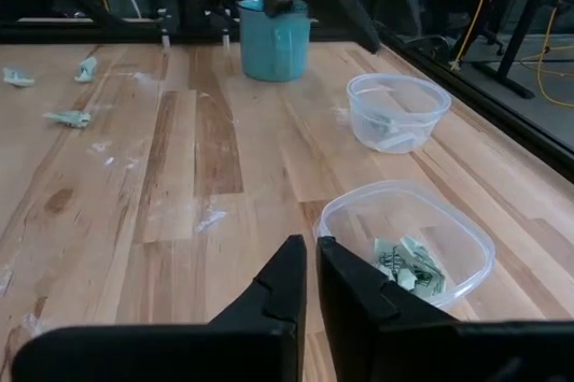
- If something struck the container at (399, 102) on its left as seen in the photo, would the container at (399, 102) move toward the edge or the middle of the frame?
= the edge
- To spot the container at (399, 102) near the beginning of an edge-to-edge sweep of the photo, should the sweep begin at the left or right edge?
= right
